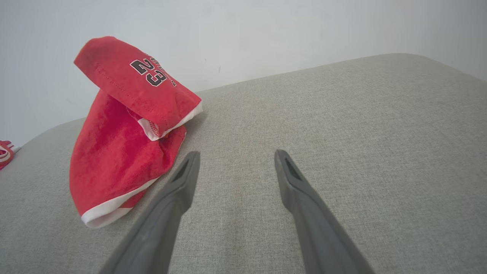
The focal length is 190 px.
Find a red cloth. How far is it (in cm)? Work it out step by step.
Position in the image: (142, 107)
Edges: (75, 204), (152, 58)
Size in the image = √((152 − 75)² + (204 − 58)²) = 165 px
Real size ≈ 19.3 cm
Distance from the camera = focal length × real size ÷ size in the image = 190 × 19.3 ÷ 165 = 22.2 cm
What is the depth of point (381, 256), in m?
0.131
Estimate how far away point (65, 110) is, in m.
0.694
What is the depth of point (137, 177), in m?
0.197
